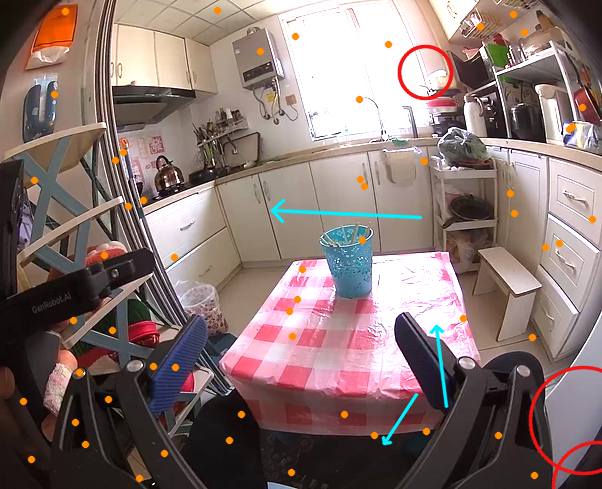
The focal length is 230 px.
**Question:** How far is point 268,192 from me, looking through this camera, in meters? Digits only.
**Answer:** 1.52

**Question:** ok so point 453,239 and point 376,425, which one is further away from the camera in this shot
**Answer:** point 453,239

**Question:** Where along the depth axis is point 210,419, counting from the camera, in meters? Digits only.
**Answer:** 0.36

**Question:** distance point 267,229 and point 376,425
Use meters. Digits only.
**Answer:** 1.47

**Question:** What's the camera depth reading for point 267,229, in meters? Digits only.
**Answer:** 1.66

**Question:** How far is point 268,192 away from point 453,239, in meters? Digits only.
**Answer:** 1.19

